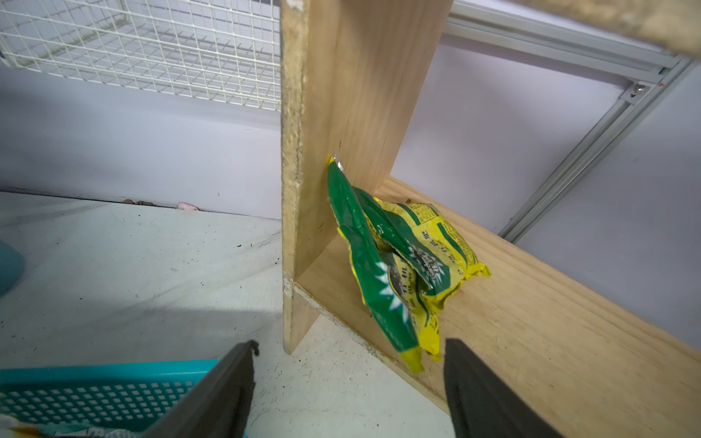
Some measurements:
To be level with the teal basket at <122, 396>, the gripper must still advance 87 millimetres.
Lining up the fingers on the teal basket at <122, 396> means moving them 237 millimetres left and 188 millimetres down.
